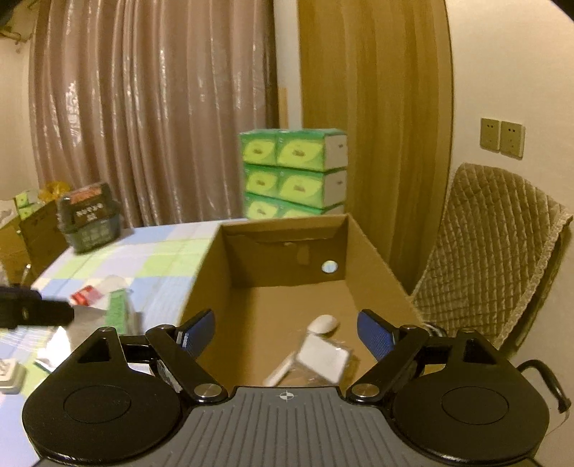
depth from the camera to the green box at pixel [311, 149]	20.0 inches
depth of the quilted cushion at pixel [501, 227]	18.8 inches
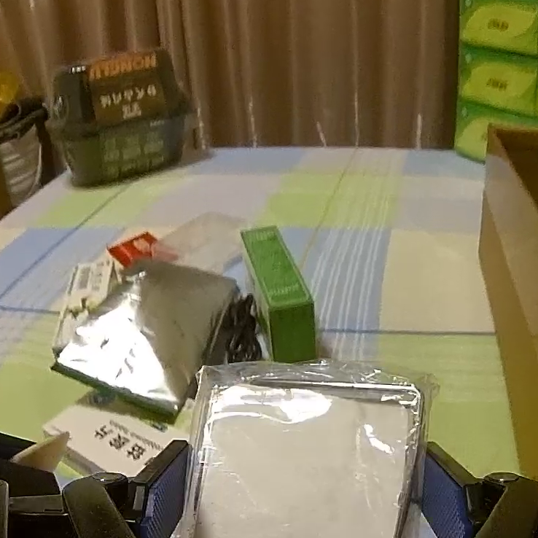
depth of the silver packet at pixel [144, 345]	12.4 inches
